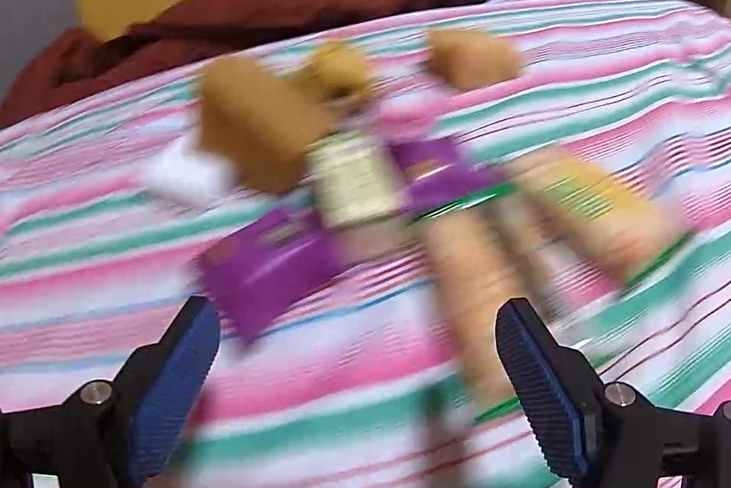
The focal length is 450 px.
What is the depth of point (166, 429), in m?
0.07
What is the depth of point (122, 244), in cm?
24.2
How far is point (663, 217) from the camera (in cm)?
18.5
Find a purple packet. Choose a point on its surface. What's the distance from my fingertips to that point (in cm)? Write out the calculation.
Where the fingertips would meet: at (359, 305), depth ≈ 12.9 cm
Purple packet: at (280, 258), depth ≈ 18.5 cm
Forward = object depth − fingertip depth = 18.5 − 12.9 = 5.6 cm
Right of the fingertips ≈ -3.3 cm
Down from the fingertips ≈ -0.5 cm
Total distance = √(forward² + right² + down²) = √(5.6² + (-3.3)² + (-0.5)²) = 6.5 cm
